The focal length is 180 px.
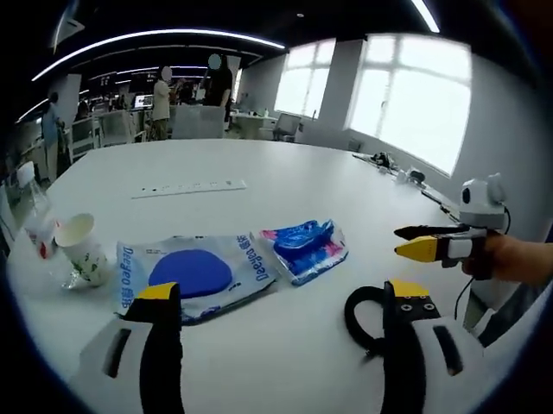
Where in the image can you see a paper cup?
[78, 251]

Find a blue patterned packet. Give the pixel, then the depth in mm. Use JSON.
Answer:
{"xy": [304, 248], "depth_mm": 276}

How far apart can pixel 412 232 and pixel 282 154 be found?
0.699 m

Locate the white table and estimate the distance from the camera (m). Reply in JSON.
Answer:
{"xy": [285, 167], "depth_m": 0.663}

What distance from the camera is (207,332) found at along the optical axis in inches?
5.85

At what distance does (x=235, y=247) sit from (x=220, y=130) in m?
1.429

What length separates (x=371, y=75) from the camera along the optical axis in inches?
76.47

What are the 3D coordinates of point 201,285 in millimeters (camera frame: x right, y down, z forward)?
(-96, 95, 188)

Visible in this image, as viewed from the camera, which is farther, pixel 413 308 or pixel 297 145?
pixel 297 145

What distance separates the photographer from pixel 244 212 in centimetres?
36.4

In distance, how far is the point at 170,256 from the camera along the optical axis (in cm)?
20.8

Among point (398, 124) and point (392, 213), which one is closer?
point (392, 213)

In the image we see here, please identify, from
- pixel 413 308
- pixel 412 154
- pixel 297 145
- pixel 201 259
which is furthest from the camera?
pixel 412 154

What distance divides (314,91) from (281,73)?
1.590m

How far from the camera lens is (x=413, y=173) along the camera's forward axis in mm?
1085

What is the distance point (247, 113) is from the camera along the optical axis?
10.716 ft

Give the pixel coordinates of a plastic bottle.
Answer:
(30,207)

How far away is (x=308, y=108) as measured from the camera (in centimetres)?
324.6

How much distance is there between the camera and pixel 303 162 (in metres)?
0.788

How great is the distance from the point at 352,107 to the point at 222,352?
2995 millimetres

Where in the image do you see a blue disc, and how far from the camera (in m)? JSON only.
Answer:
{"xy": [193, 275], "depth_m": 0.195}

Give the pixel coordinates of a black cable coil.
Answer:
(363, 314)

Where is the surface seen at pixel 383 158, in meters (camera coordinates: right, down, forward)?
(0.829, -0.387, 1.303)
